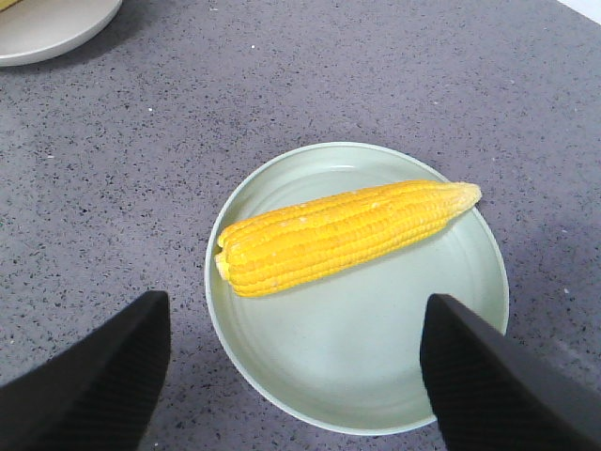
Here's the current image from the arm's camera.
Operator: From the viewpoint of someone looking back toward the camera, is the white plate @ [40, 30] on their left or right?
Robot: Right
Operator: With the least rotation, the arm should get the white plate @ [40, 30] off the edge of the image. Should the camera yaw left or right?
Robot: Right
